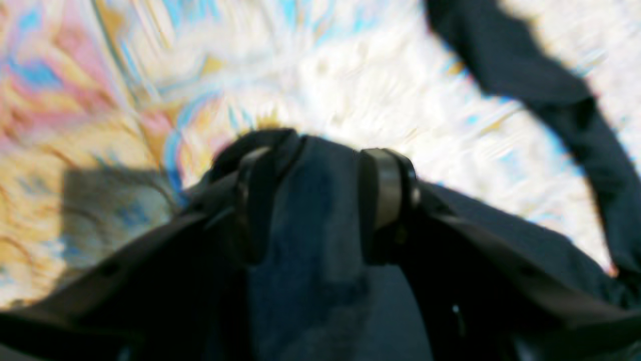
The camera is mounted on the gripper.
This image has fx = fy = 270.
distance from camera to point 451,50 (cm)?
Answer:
21 cm
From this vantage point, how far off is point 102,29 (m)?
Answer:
0.13 m
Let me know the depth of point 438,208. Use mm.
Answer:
84 mm
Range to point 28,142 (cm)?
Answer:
12 cm
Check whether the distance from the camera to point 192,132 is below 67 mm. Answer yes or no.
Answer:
No
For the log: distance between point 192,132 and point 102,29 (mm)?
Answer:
65 mm
